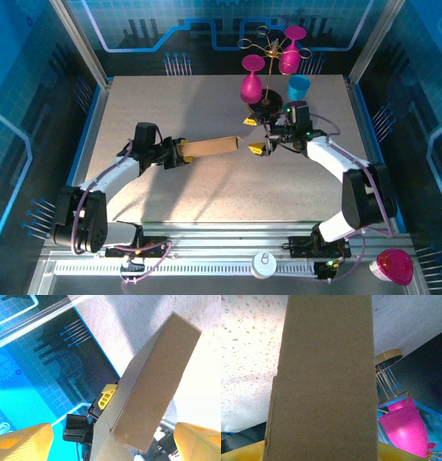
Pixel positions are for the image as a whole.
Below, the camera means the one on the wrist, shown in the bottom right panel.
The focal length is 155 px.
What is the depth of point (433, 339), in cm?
46.5
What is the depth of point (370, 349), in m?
0.07
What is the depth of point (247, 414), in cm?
44.3
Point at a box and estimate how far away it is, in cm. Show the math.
Location: (323, 391)
Edge pixels: (272, 386), (375, 386)
Size in the image = 375 − 272 = 103 px
Physical size ≈ 4.3 cm
Distance from the camera = focal length × physical size ÷ size in the image = 155 × 4.3 ÷ 103 = 6.5 cm
